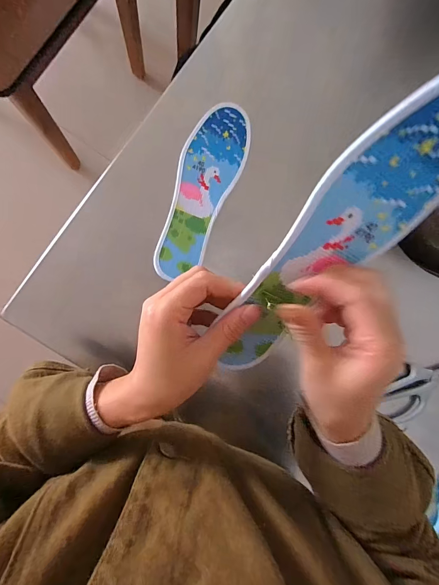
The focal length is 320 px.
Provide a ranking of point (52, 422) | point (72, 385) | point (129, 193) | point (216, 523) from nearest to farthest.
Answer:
1. point (216, 523)
2. point (52, 422)
3. point (72, 385)
4. point (129, 193)

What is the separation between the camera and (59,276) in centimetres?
41.8

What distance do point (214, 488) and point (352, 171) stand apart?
23.5 centimetres

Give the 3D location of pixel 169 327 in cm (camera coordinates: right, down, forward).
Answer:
(-3.4, 2.4, 22.0)

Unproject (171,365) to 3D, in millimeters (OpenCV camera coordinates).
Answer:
(-34, 51, 226)

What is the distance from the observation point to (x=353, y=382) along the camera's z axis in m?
0.20

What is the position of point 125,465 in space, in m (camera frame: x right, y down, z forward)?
(-0.073, 0.134, 0.249)

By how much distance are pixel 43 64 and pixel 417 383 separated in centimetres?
87.2

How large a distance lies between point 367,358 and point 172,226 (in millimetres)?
292

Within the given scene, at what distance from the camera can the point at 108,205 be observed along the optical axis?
0.45 metres

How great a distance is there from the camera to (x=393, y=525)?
0.807 feet

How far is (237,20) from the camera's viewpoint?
1.404 ft

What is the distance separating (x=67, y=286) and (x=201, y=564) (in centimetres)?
35.2

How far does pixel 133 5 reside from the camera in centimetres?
78.1

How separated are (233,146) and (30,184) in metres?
1.18

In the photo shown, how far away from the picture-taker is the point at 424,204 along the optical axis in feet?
0.66

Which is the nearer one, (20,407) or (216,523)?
(216,523)

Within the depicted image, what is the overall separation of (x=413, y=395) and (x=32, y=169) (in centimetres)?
142.5

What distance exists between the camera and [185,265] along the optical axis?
41.4 centimetres

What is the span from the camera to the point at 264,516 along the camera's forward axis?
0.24 meters

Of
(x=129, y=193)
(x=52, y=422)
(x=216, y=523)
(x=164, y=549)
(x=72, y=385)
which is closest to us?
(x=164, y=549)

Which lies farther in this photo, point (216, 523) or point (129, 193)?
point (129, 193)
